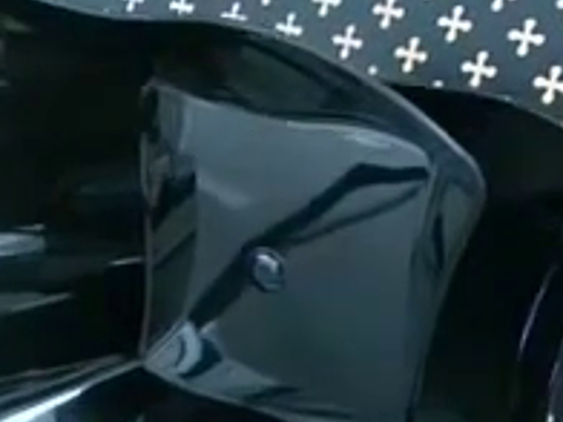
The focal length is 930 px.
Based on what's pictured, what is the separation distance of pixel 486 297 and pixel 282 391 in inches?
1.39

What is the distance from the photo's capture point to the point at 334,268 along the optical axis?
132 mm

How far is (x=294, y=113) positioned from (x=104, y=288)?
4.5cm

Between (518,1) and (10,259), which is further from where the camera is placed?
(518,1)

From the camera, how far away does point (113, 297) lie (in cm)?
15.2

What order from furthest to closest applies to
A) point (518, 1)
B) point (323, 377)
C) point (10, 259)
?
point (518, 1)
point (10, 259)
point (323, 377)

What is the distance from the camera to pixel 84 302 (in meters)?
0.153

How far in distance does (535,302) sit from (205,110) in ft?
0.194

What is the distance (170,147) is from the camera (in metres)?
0.145

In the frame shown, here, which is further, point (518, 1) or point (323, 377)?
point (518, 1)

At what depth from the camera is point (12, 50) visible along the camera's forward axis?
0.144 m

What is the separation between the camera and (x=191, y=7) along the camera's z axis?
0.759 ft

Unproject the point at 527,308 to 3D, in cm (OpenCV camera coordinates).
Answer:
(3.9, 1.6, 14.5)

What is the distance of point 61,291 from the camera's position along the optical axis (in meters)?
0.153

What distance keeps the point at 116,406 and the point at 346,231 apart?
4.8 cm

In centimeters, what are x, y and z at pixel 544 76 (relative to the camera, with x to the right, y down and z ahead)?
(5.2, -2.7, 18.5)

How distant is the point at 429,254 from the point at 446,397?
0.030 m

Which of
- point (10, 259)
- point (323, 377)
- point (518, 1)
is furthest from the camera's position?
point (518, 1)

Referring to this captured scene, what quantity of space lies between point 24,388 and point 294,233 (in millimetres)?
54

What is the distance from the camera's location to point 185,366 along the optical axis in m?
0.145

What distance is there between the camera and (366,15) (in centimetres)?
20.7

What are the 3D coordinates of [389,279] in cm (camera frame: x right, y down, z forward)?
(1.5, 1.0, 12.8)
